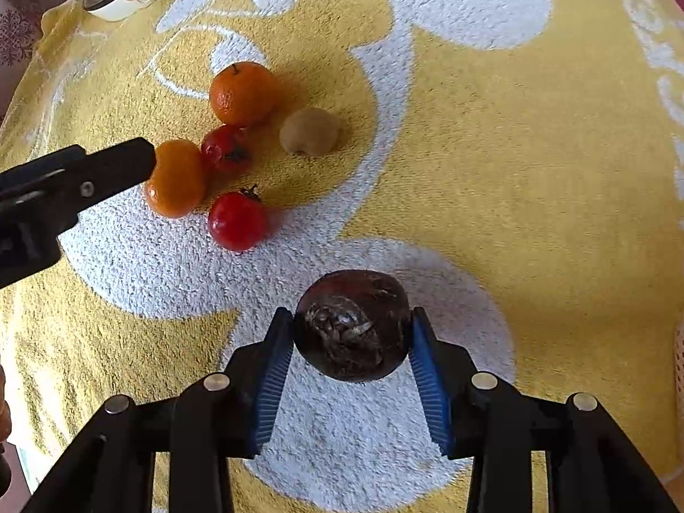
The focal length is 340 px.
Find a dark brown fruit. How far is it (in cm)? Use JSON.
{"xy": [352, 318], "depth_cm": 10.6}
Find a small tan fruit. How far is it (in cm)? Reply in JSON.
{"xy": [309, 131], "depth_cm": 16.5}
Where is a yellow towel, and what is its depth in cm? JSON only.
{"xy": [545, 158], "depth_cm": 16.2}
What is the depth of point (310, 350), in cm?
11.2
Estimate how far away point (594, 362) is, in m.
0.135
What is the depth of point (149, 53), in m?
0.225
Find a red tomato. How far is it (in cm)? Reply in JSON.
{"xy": [237, 217], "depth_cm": 16.0}
